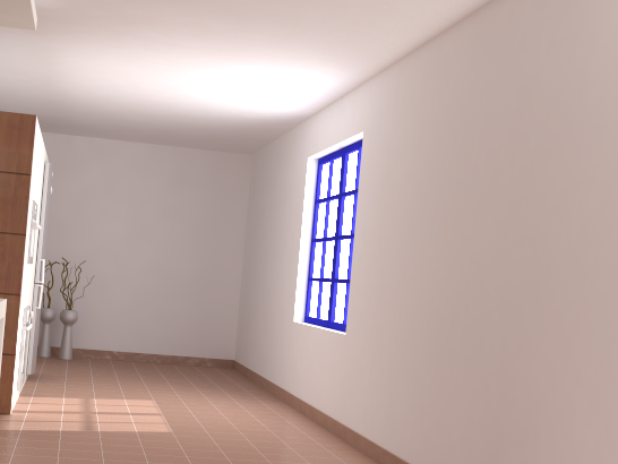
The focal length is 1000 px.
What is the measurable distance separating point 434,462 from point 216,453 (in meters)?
1.35

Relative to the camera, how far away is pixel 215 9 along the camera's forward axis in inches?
220

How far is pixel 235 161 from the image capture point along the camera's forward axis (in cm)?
1169

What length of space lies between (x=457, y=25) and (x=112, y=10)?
6.38 feet

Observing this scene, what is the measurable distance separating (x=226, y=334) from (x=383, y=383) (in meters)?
5.66

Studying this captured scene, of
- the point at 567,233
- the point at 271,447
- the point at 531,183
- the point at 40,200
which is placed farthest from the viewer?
the point at 40,200

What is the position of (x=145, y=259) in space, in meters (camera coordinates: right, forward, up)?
(-1.87, 11.40, -0.32)

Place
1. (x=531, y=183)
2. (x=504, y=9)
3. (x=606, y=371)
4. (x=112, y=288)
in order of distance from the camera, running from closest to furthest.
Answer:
(x=606, y=371)
(x=531, y=183)
(x=504, y=9)
(x=112, y=288)

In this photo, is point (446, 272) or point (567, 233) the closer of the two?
point (567, 233)

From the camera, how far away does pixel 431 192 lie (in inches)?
222

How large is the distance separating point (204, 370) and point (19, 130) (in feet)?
16.3

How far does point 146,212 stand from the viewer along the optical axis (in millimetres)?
11433

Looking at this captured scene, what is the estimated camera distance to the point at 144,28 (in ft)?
20.1

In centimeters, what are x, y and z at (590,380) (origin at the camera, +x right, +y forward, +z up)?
(103, 375, -55)

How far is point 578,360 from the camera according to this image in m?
3.85

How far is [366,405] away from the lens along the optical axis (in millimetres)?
6410

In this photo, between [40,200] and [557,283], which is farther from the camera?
[40,200]

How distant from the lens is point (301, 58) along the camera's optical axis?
6603 millimetres

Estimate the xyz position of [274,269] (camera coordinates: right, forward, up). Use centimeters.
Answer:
(-34, 978, -37)

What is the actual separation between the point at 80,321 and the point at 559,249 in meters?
8.03

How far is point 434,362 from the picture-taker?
5317 mm

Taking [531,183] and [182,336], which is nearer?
[531,183]

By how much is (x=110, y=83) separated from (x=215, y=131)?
89.3 inches
